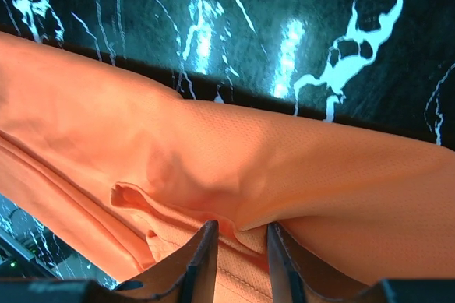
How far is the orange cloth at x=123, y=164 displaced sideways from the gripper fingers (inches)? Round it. That's 3 inches to the left.
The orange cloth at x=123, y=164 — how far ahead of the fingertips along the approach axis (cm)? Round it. Around 6 centimeters forward.
